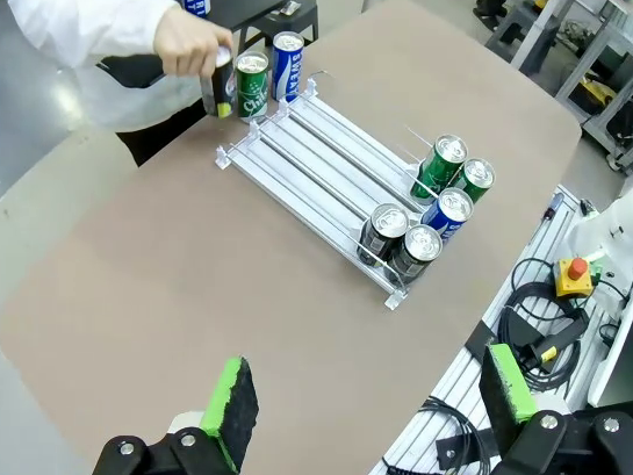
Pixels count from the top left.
Work out how far pixel 394,452 is from the camera's viewpoint. I need it in cm.
Answer: 66.9 cm
I'd like the distance from the camera to pixel 94,224. I need it in cm.
Answer: 62.8 cm
Say how far pixel 239,345 is from pixel 31,258. I need it in cm.
Answer: 138.9 cm
What's the distance to pixel 239,345 from the camera position, in cm?
Answer: 58.2 cm
